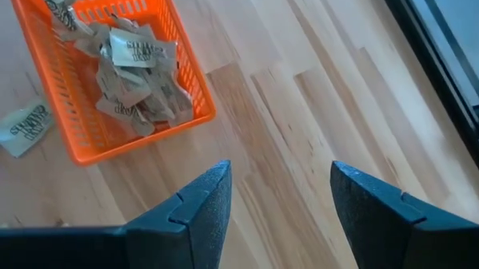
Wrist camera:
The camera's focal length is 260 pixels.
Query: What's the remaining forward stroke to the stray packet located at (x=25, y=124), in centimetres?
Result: 12.0 cm
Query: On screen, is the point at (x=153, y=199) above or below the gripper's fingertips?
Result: Below
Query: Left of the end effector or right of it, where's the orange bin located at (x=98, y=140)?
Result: Left
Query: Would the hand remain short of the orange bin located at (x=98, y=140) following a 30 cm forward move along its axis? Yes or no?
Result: No
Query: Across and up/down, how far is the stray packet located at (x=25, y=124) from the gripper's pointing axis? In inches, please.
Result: Left: 8.7 in / down: 0.9 in
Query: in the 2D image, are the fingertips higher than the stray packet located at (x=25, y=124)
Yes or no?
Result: No
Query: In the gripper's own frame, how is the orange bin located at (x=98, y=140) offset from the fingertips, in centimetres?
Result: Left: 15.8 cm / down: 3.8 cm / forward: 12.1 cm
